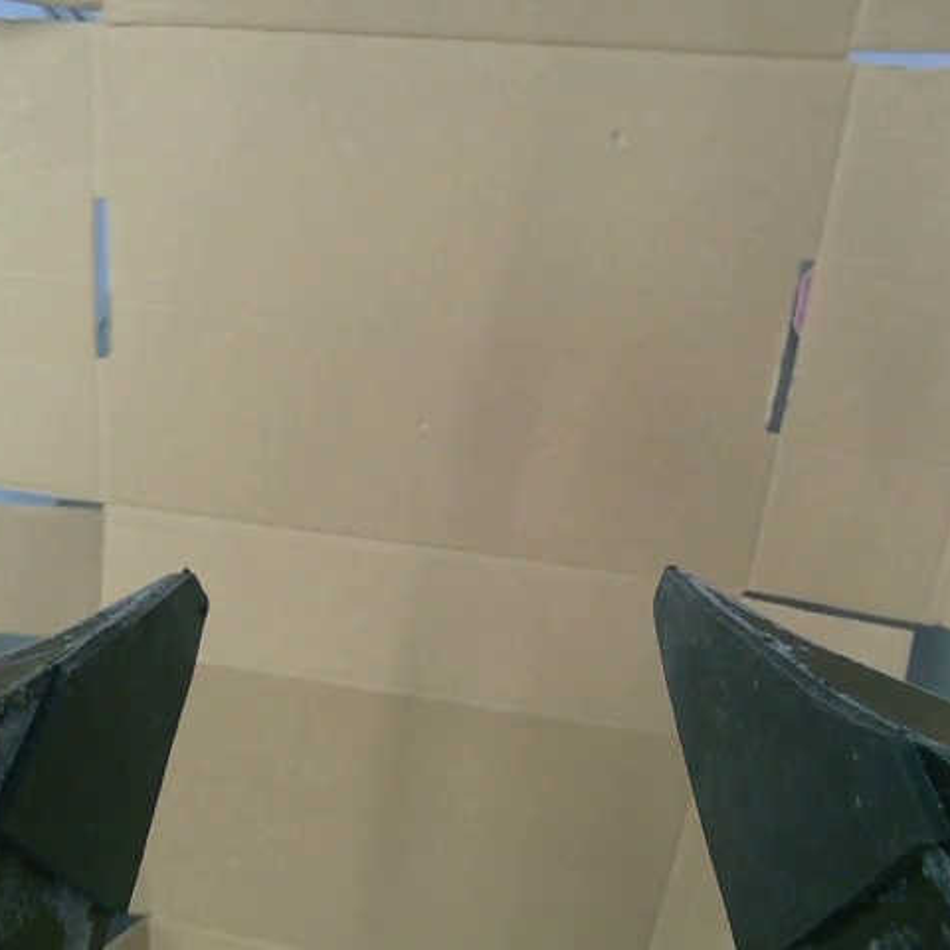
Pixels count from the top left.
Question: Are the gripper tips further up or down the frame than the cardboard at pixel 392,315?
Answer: Down.

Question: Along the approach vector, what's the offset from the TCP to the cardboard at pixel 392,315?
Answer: About 0.163 meters.

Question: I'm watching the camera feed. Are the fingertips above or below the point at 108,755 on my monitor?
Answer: Above.

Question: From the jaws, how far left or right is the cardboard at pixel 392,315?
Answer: Left 0.017 meters.

